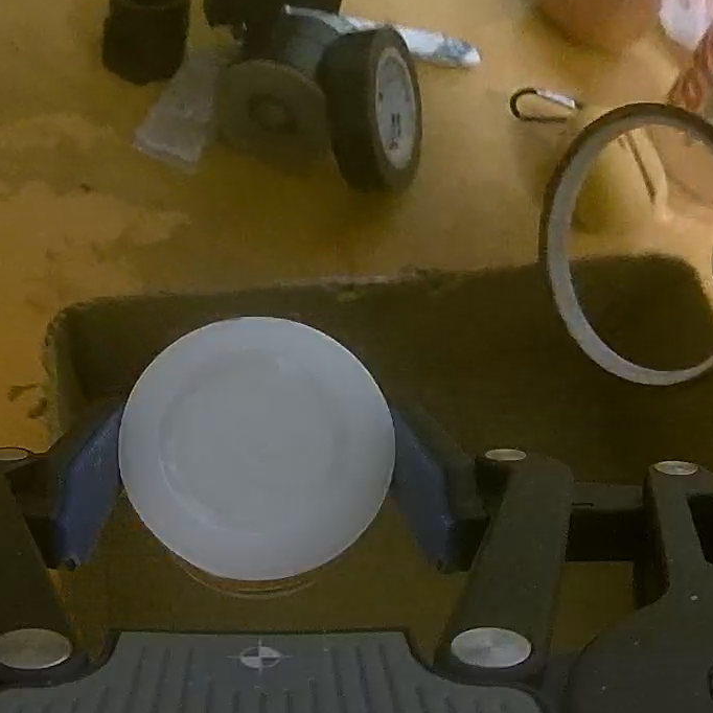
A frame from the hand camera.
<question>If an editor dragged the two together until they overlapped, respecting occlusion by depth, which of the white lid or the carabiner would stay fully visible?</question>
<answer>the white lid</answer>
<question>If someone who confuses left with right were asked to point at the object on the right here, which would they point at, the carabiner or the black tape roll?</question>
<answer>the black tape roll</answer>
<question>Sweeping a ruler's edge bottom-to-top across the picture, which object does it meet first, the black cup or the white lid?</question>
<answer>the white lid</answer>
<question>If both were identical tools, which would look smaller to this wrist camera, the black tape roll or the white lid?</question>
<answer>the black tape roll</answer>
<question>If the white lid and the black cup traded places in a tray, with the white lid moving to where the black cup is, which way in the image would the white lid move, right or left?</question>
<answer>left</answer>
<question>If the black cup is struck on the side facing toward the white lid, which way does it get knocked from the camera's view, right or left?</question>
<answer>left</answer>
